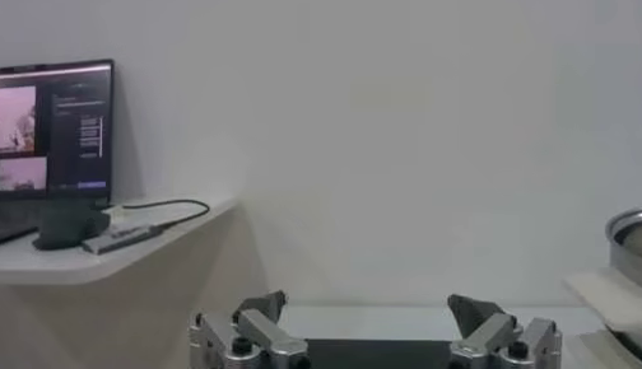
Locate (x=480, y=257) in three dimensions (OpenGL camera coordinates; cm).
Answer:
(26.3, -12.0, -66.7)

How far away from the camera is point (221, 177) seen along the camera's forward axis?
756mm

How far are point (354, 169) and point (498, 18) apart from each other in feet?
1.054

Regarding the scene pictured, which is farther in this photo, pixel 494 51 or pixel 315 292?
pixel 315 292

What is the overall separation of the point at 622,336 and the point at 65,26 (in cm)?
93.5

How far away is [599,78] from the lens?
1.968 ft

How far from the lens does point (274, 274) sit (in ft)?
2.478

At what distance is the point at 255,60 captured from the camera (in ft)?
2.350

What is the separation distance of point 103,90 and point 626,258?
791 mm

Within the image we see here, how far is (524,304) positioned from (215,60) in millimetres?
657

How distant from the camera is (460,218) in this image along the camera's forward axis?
0.668 m

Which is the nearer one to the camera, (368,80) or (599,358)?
(599,358)

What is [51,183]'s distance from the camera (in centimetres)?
75.8

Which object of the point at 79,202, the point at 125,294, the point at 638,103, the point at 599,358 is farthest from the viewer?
the point at 125,294

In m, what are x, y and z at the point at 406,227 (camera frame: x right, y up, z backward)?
(0.144, -0.071, -0.690)

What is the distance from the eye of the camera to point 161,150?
0.776 meters

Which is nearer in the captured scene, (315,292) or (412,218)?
(412,218)

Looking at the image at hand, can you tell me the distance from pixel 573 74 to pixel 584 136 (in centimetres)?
9.6

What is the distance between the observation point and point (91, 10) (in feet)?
2.540

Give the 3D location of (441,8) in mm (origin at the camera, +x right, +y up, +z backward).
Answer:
(186, 271, -639)

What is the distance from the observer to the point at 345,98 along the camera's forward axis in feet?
2.260

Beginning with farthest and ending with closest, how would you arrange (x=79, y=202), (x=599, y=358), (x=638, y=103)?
(x=79, y=202) → (x=638, y=103) → (x=599, y=358)

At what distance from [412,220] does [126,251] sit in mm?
422
